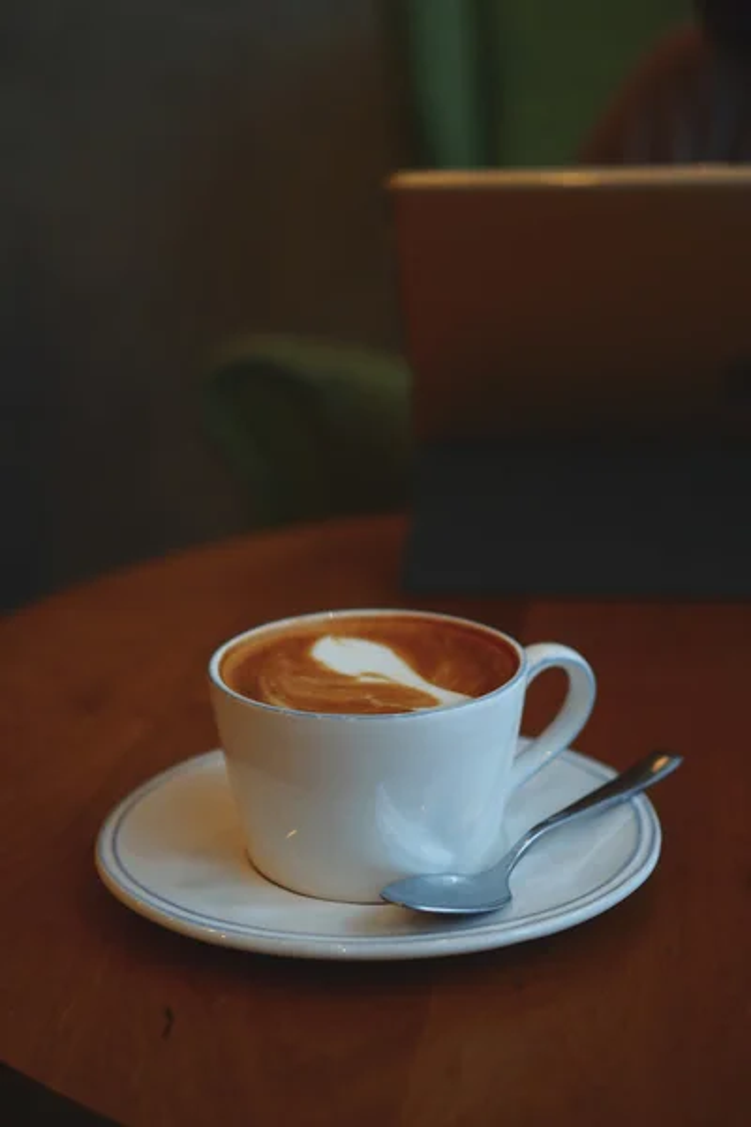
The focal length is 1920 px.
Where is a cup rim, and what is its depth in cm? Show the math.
Position in the image: (363, 615)
Endpoints: (209, 667), (524, 663)
Span in pixels = sqrt((524 - 209)**2 + (667 - 663)**2) = 315 px
Real span ~ 9.0 cm
Depth = focal length * real span / span in pixels = 1920 * 9.0 / 315 = 54.9 cm
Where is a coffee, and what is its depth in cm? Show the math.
Position in the image: (370, 665)
Endpoints: (220, 669), (517, 658)
Span in pixels = sqrt((517 - 220)**2 + (669 - 658)**2) = 297 px
Real span ~ 8.6 cm
Depth = focal length * real span / span in pixels = 1920 * 8.6 / 297 = 55.6 cm
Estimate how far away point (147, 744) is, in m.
0.64
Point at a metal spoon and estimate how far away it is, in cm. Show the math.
Position in the image: (498, 876)
Endpoints: (400, 906), (678, 756)
Span in pixels = sqrt((678 - 400)**2 + (906 - 756)**2) = 316 px
Real span ~ 8.4 cm
Depth = focal length * real span / span in pixels = 1920 * 8.4 / 316 = 51.0 cm
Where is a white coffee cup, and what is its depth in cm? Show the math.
Position in the image: (385, 776)
Endpoints: (239, 806), (588, 716)
Span in pixels = sqrt((588 - 239)**2 + (806 - 716)**2) = 360 px
Real span ~ 9.7 cm
Depth = focal length * real span / span in pixels = 1920 * 9.7 / 360 = 51.7 cm
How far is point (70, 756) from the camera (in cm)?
63.6
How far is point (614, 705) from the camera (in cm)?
67.7
